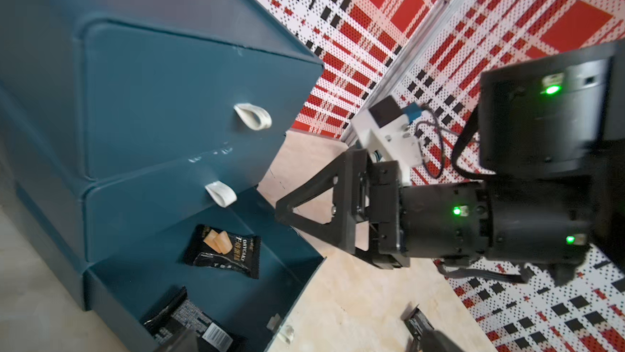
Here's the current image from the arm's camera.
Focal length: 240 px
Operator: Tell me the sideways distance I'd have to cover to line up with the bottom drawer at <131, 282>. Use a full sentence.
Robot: The left/right displacement of the bottom drawer at <131, 282> relative to the tool tip is 16.7 centimetres to the left.
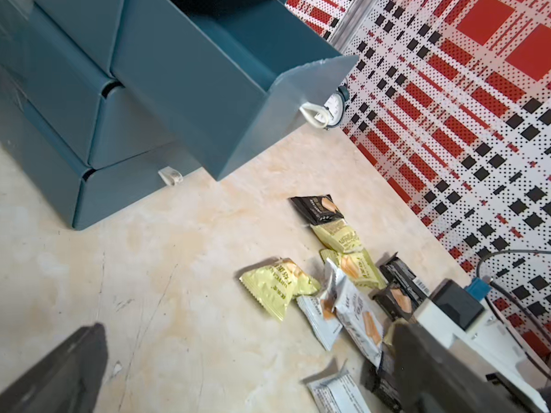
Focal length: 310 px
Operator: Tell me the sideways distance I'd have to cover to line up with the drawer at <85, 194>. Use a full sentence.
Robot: The left/right displacement of the drawer at <85, 194> relative to the tool tip is 12.7 centimetres to the left.
